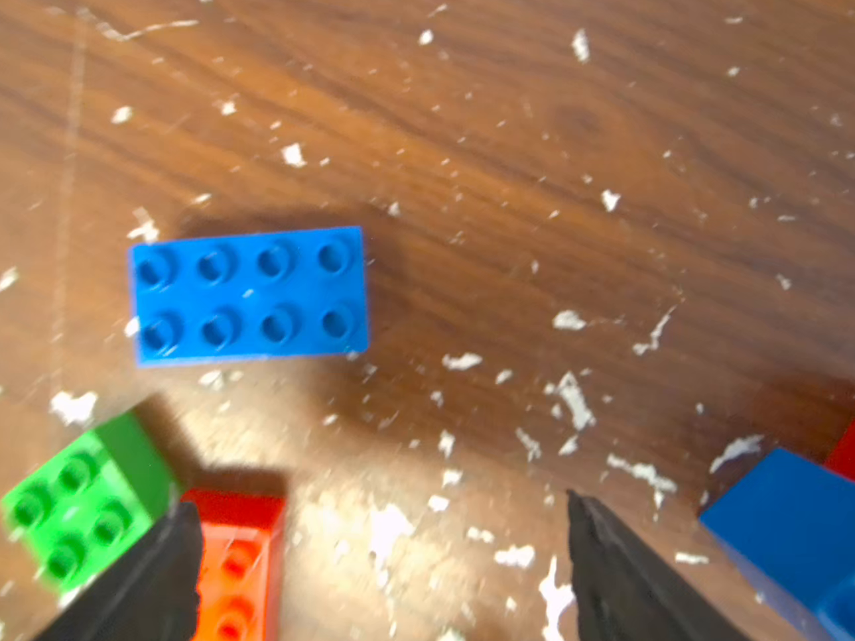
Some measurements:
Pretend the robot grabs the green square brick at pixel (95, 497) and brings it to the small blue brick at pixel (263, 295). Does the gripper carry it left or right in the frame?
(1) right
(2) left
(1)
Which vertical direction in the image leads the gripper away from the small blue brick at pixel (263, 295)?
(1) up
(2) down
(2)
So if the arm pushes the gripper 1.7 cm forward, do the fingertips end up past the small blue brick at pixel (263, 295) or not?
(1) Yes
(2) No
(2)
Which way does the green square brick at pixel (95, 497) have to go in the picture to reach the small blue brick at pixel (263, 295)? Up or down?
(1) up
(2) down
(1)
